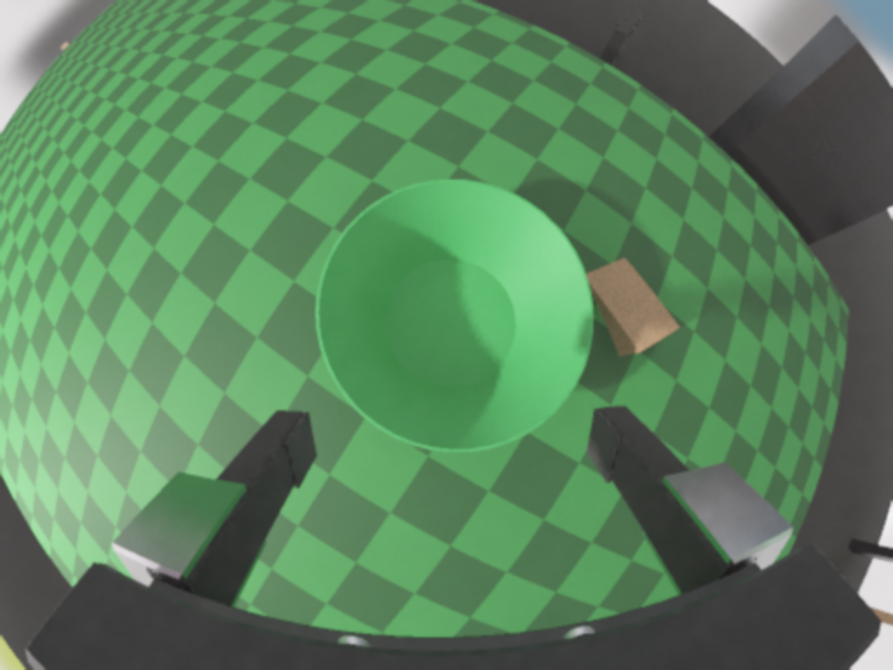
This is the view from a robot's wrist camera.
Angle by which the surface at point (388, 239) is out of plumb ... 33 deg
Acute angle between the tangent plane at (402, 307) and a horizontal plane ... 0 deg
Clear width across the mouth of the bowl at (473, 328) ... 17.1 cm
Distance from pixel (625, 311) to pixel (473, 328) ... 12.8 cm
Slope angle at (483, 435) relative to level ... 57 deg
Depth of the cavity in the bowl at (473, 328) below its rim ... 5.6 cm
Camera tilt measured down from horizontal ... 80 deg
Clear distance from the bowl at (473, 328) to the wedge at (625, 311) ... 6.1 cm
